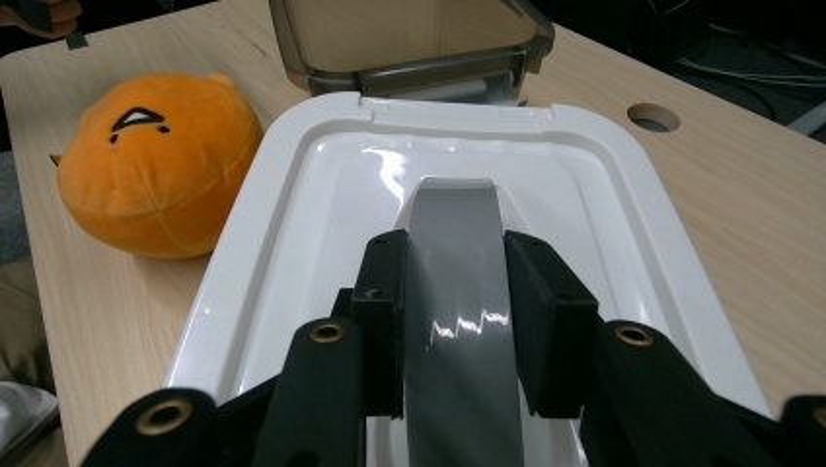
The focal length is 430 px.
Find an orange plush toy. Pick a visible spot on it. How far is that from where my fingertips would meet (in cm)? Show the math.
Where the fingertips would meet: pixel (446, 258), depth ≈ 11.2 cm
Orange plush toy: pixel (156, 160), depth ≈ 23.5 cm
Ahead = object depth - fingertip depth = 23.5 - 11.2 = 12.3 cm
Right of the fingertips ≈ -15.2 cm
Down from the fingertips ≈ -4.7 cm
Total distance = √(ahead² + right² + down²) = √(12.3² + (-15.2)² + (-4.7)²) = 20.1 cm
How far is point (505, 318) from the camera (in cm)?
8.5
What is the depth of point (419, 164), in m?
0.198
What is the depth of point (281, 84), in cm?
46.2
